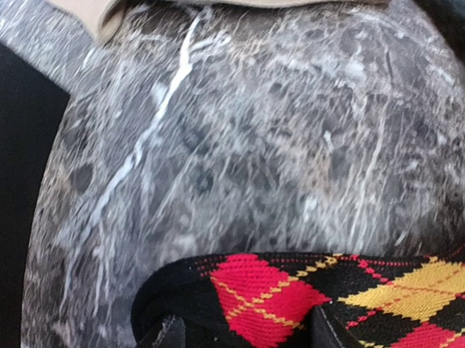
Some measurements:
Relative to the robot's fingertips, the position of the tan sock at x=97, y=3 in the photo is higher.
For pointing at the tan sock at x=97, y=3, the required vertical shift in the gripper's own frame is up.
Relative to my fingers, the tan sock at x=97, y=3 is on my left.
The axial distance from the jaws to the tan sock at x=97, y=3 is 13 cm.
